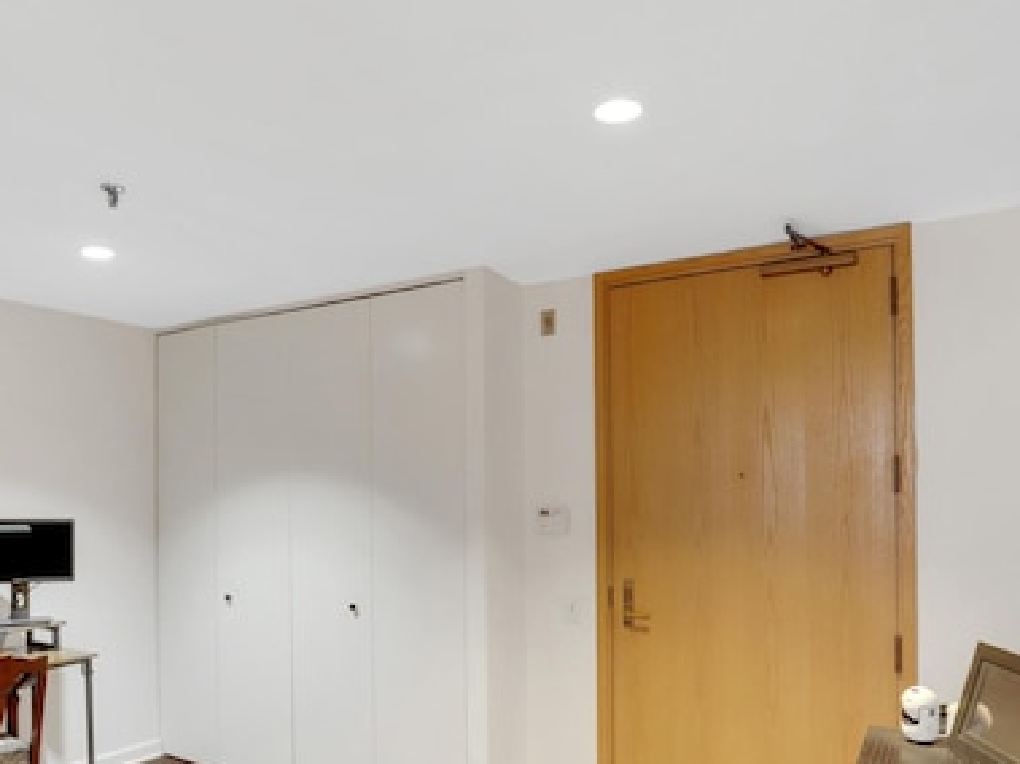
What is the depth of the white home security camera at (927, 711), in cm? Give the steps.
Endpoints: (924, 685), (924, 744)
Actual size ≈ 14.6 cm
Size in the image = 744 - 685 = 59 px
Focal length ≈ 850 px
Distance from the camera = focal length * actual size / size in the image = 850 * 14.6 / 59 = 210.3 cm
